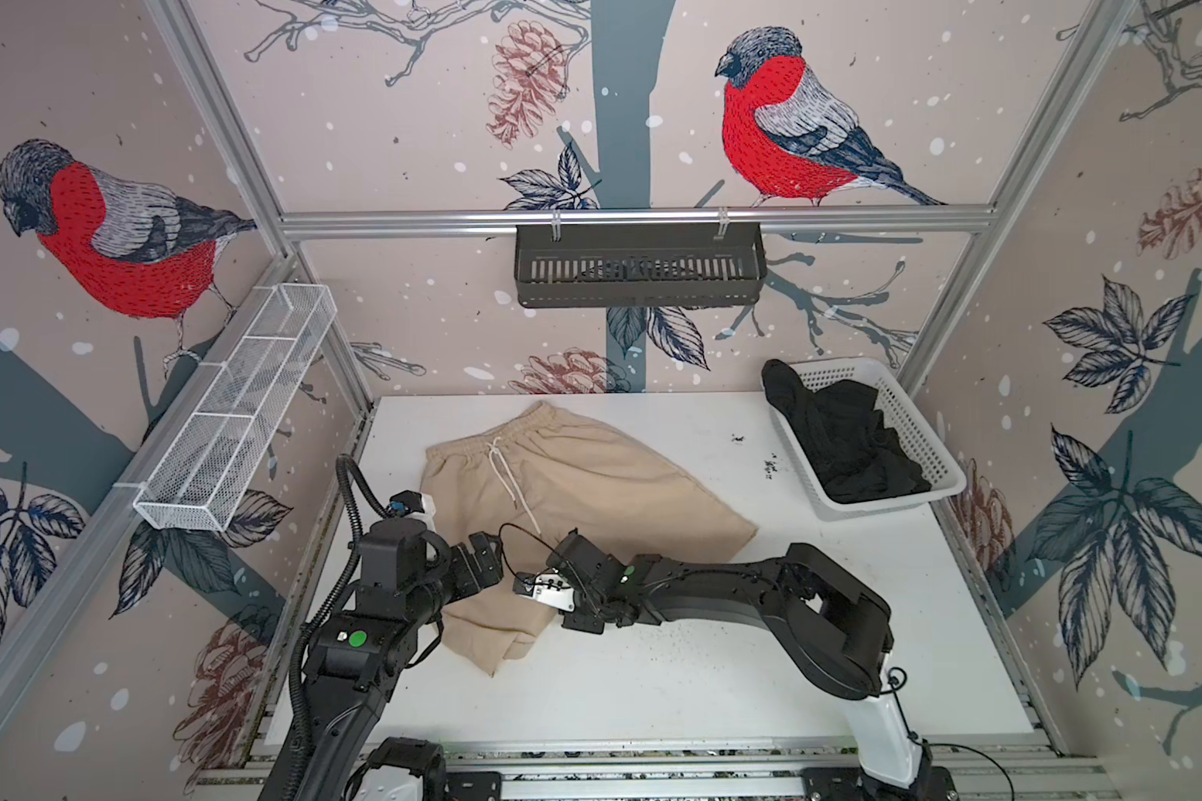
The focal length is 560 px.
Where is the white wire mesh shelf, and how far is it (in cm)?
(246, 378), 82.7 cm
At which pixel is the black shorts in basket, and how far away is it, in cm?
(841, 427), 110.0 cm
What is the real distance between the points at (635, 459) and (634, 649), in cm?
37.7
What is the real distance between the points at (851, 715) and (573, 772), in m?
0.395
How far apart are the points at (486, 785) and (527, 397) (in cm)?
74.3
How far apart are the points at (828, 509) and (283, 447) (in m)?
0.944
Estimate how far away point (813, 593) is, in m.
0.572
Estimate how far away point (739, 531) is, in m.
0.999
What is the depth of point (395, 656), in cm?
52.0
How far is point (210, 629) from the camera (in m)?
0.814
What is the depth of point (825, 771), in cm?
76.0
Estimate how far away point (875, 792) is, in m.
0.662
